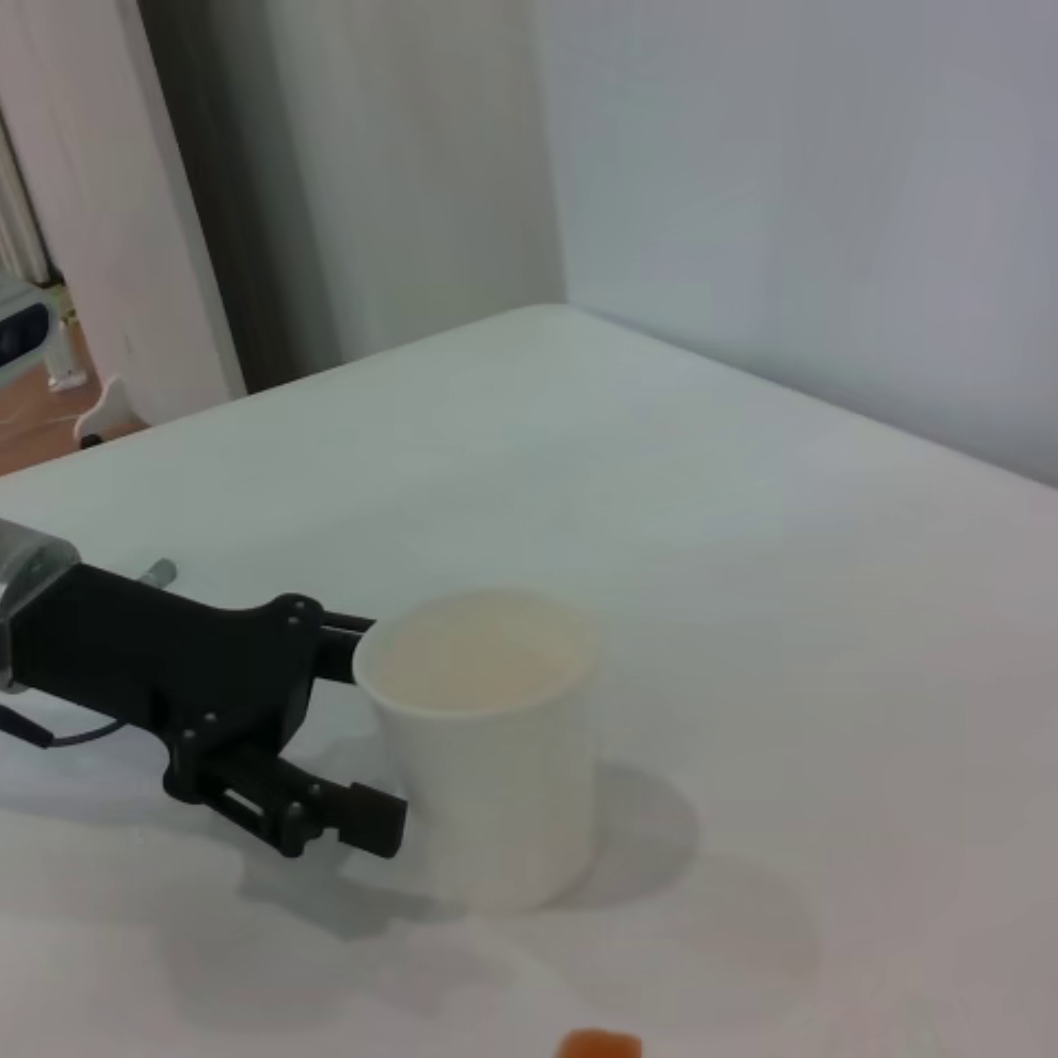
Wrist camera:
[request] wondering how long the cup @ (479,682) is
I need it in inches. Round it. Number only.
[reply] 4
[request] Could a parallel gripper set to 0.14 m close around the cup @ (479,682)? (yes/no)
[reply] Yes.
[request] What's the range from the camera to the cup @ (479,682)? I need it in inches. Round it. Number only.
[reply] 17
